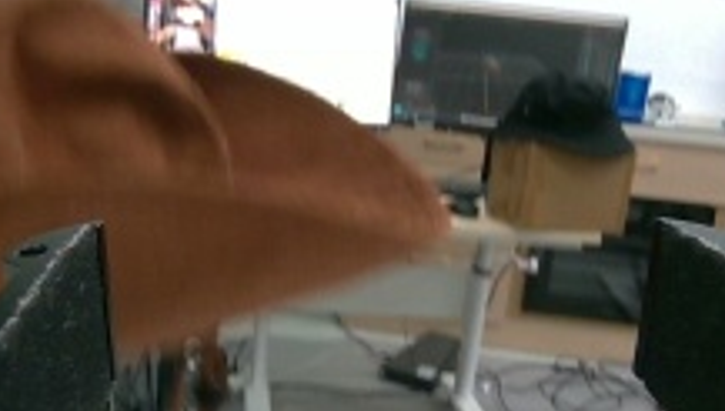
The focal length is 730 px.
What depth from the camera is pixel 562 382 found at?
2517 mm

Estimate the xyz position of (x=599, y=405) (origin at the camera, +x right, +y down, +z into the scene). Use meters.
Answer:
(0.748, 0.638, 2.349)

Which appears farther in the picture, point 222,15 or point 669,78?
point 669,78

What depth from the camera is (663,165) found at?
2587mm

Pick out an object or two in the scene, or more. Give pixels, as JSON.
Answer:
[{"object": "hat", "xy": [8, 195]}]

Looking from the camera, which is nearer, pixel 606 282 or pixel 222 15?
pixel 222 15

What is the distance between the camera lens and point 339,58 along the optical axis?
1802mm

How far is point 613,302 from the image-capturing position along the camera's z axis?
268.2 centimetres

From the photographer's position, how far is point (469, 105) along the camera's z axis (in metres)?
1.909

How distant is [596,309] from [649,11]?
3.932 feet

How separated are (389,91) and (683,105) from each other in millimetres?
1674

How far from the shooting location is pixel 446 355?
8.129ft

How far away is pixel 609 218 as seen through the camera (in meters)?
1.593

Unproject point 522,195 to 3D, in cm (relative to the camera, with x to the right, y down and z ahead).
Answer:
(32.9, -2.0, 154.3)

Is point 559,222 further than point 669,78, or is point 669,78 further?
point 669,78

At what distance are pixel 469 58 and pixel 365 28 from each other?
286mm

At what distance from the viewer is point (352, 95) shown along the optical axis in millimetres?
1822

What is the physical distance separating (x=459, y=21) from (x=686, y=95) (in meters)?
1.517
